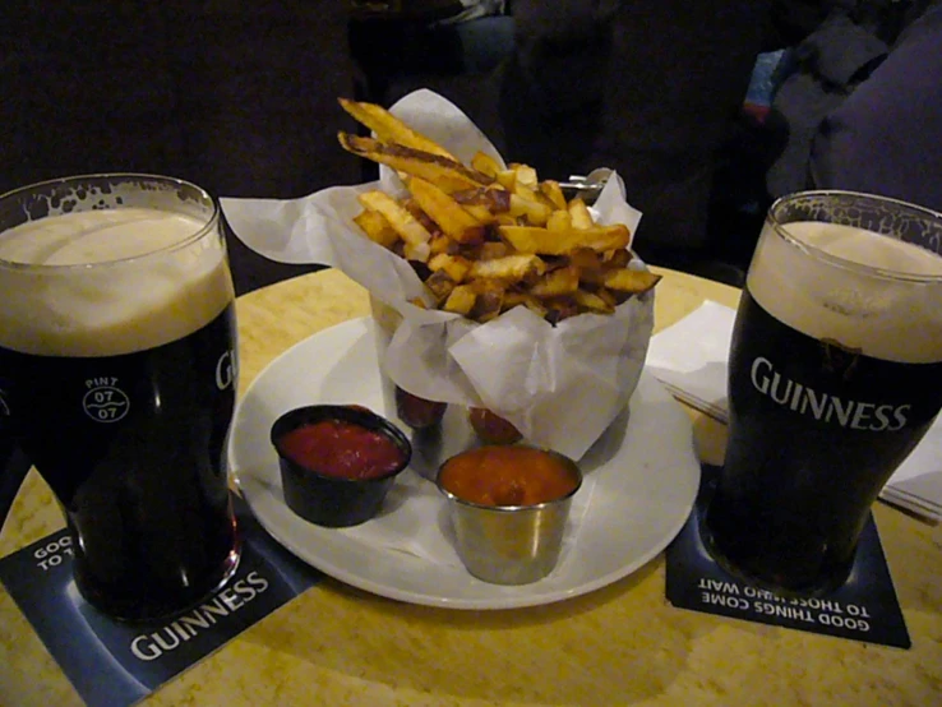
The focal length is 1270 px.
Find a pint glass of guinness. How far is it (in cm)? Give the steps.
Location: (825, 383)
Endpoints: (775, 590), (871, 195)
Span in the image = √((871 - 775)² + (590 - 195)²) = 406 px
True span ≈ 15.7 cm
Depth = focal length × true span / span in the image = 1270 × 15.7 / 406 = 49.1 cm
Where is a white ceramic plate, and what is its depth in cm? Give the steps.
Location: (412, 511)
Endpoints: (229, 457), (684, 518)
Span in the image = √((684 - 229)² + (518 - 457)²) = 459 px
True span ≈ 19.6 cm
Depth = focal length × true span / span in the image = 1270 × 19.6 / 459 = 54.2 cm
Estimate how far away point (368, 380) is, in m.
0.630
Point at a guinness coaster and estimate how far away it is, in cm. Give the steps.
Location: (766, 608)
Endpoints: (666, 562), (901, 615)
Span in the image = √((901 - 666)² + (615 - 562)²) = 241 px
True span ≈ 9.6 cm
Depth = focal length × true span / span in the image = 1270 × 9.6 / 241 = 50.6 cm
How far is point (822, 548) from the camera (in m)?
0.508
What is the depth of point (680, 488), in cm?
54.8
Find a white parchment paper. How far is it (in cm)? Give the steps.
Location: (456, 346)
Endpoints: (222, 200), (620, 407)
Span in the image = √((620 - 222)² + (407 - 200)²) = 449 px
True span ≈ 19.2 cm
Depth = focal length × true span / span in the image = 1270 × 19.2 / 449 = 54.3 cm
